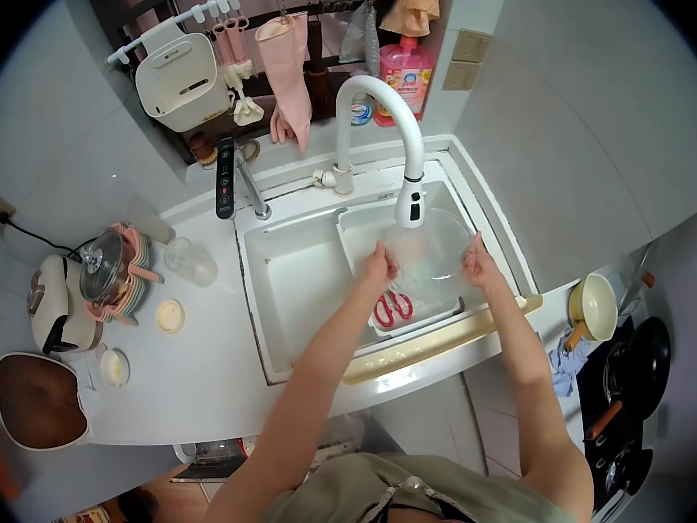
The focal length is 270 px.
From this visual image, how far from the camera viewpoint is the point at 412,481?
211 millimetres

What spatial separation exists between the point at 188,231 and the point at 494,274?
0.785 metres

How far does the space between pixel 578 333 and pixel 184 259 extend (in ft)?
3.089

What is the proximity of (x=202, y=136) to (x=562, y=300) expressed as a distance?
3.218 ft

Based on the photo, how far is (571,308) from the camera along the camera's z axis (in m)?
0.551

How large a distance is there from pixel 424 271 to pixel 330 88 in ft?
1.653

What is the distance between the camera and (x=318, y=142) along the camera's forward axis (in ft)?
2.060

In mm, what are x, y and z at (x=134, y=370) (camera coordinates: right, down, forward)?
(-576, 275, 501)

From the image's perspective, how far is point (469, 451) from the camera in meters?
1.044

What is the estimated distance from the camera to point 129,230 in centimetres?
52.1

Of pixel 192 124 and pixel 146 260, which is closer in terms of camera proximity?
pixel 192 124

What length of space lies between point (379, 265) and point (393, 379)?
9.56 inches

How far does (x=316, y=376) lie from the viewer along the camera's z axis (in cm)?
32.6

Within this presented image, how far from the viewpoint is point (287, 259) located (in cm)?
79.9

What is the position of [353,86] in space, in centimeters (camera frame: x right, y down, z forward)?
(0.7, -27.0, 35.0)

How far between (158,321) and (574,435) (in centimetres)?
118.3

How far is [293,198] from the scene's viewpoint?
2.205 ft

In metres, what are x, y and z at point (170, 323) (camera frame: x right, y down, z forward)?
(-0.425, 0.139, 0.524)

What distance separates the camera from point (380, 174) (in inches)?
27.14
